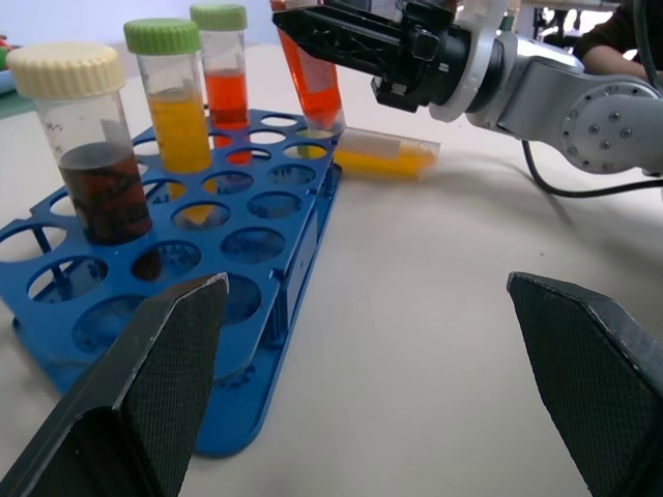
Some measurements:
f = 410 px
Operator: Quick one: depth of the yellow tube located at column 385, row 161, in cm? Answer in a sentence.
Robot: The yellow tube located at column 385, row 161 has a depth from the camera of 33.8 centimetres.
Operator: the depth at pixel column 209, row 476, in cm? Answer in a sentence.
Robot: From the lens, pixel column 209, row 476 is about 14.4 centimetres away.
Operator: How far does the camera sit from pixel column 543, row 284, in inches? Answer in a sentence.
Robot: The distance from the camera to pixel column 543, row 284 is 3.4 inches.
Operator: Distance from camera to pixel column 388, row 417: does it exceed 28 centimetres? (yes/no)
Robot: No
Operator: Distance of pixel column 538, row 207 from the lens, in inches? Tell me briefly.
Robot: The depth of pixel column 538, row 207 is 12.1 inches.
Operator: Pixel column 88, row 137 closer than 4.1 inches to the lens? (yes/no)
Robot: No
